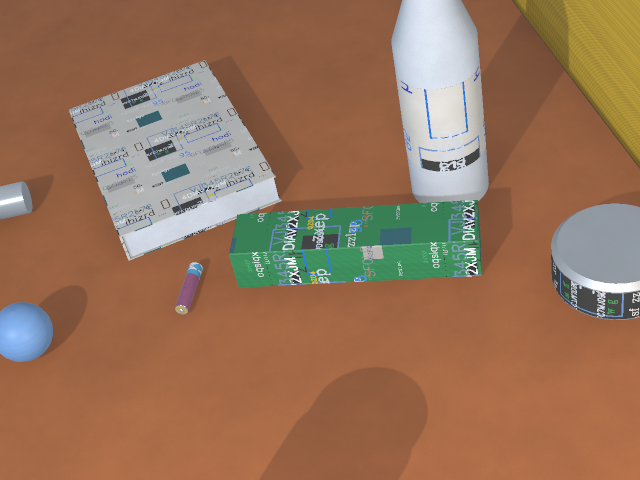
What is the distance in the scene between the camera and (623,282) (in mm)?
712

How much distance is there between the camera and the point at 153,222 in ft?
2.77

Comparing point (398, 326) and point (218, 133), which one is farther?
point (218, 133)

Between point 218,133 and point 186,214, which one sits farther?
point 218,133

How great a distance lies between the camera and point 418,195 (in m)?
0.85

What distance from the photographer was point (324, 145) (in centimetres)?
92.2

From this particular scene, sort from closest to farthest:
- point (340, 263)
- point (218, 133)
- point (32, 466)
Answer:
point (32, 466)
point (340, 263)
point (218, 133)

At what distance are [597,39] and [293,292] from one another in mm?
315

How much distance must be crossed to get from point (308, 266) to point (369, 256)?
0.150 ft

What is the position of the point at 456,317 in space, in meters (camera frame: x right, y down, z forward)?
(0.095, 0.054, 0.761)

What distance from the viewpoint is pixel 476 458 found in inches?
26.60

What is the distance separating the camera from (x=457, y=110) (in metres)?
0.78

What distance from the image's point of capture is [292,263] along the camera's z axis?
2.599 ft

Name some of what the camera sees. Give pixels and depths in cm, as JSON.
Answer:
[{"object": "ball", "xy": [24, 332], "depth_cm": 76.9}, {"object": "book", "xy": [172, 159], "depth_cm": 89.8}]

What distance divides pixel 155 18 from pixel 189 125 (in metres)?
0.23

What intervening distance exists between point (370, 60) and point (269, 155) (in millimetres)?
149

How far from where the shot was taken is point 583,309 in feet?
2.42

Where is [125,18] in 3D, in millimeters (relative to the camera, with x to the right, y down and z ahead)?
(-199, -227, 1124)
